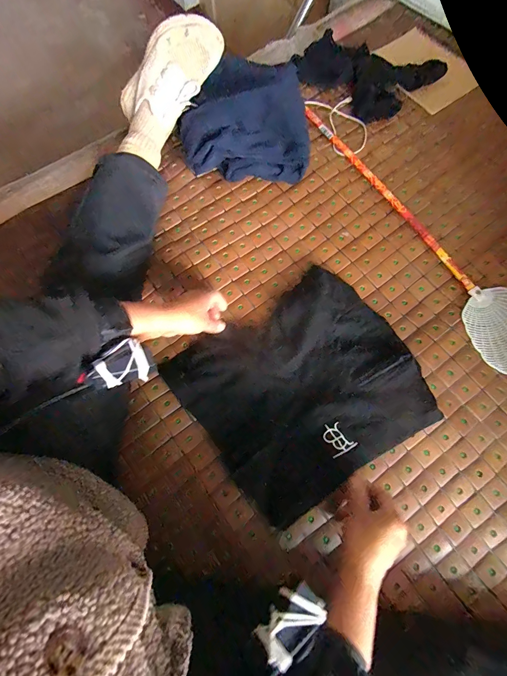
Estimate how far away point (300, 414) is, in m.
0.468
